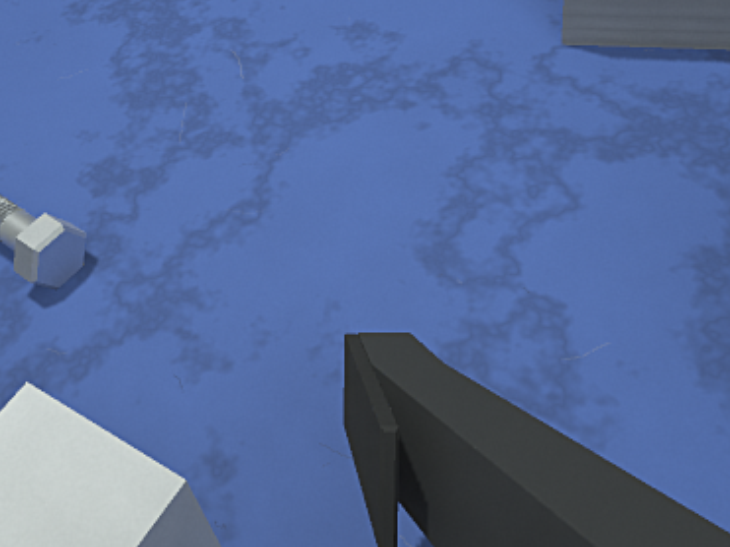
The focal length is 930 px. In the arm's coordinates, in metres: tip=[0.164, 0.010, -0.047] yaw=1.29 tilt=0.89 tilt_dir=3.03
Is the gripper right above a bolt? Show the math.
Bolt: pixel (32, 239)
Going straight down, the gripper lands at: (195, 509)
Gap right in the image ≈ -0.038 m
Gap up in the image ≈ 0.063 m
Image right, in the arm's axes = (cos(yaw), sin(yaw)) = (cos(1.29), sin(1.29)) = (0.277, 0.961)
Image up, in the arm's axes = (-sin(yaw), cos(yaw)) = (-0.961, 0.277)
Move = gap right × image right + gap up × image up = -0.038 × (0.277, 0.961) + 0.063 × (-0.961, 0.277) = (-0.071, -0.019) m
Goal = tip + move = (0.164, 0.010) + (-0.071, -0.019) = (0.093, -0.009) m
Distance to move = √((-0.071)² + (-0.019)²) = 0.073 m
Lined up (within 0.02 m)? 0.073 ≥ 0.02, so no
